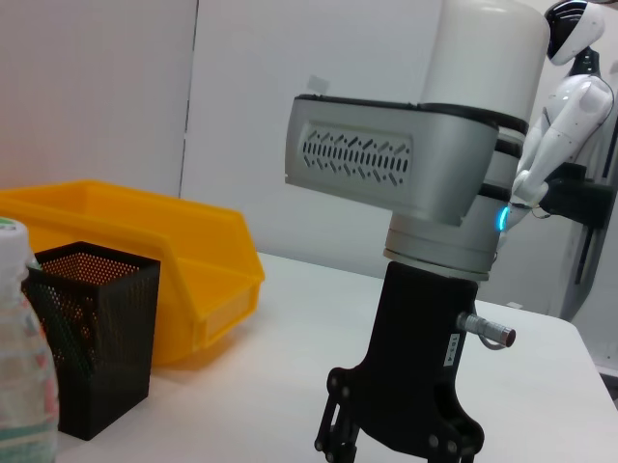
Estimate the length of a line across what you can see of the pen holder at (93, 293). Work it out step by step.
True size: about 13.6 cm
Edge pixels: (76, 436), (94, 245)
Apparent size = sqrt((94 - 76)^2 + (436 - 245)^2) = 192 px
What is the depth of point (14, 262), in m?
0.217
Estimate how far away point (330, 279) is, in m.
0.821
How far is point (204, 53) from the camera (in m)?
0.888
